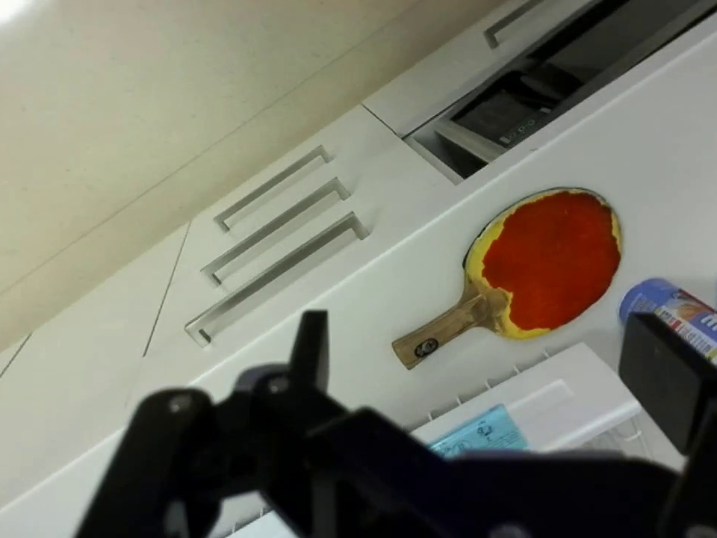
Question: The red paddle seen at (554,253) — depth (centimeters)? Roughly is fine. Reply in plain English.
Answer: The distance between the lens and the red paddle seen at (554,253) is 53cm.

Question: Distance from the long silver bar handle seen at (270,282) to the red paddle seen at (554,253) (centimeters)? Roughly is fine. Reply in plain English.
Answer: A string stretched from the red paddle seen at (554,253) to the long silver bar handle seen at (270,282) would measure 31cm.

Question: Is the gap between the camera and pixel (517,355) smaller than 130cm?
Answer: Yes

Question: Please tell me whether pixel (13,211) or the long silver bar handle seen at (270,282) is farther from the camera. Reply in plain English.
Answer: As for pixel (13,211) and the long silver bar handle seen at (270,282), the farther away is pixel (13,211).

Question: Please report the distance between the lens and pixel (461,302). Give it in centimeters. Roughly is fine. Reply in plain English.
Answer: Pixel (461,302) lies at roughly 54cm from the camera.

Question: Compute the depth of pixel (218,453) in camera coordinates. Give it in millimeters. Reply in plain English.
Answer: Measured from the camera, pixel (218,453) is 111mm away.

